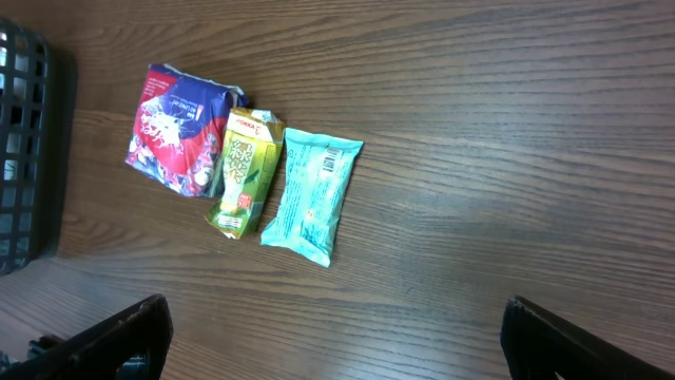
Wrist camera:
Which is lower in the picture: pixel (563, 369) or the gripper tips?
pixel (563, 369)
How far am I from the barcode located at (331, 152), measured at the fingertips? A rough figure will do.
10 in
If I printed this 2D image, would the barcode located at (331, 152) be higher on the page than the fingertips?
yes
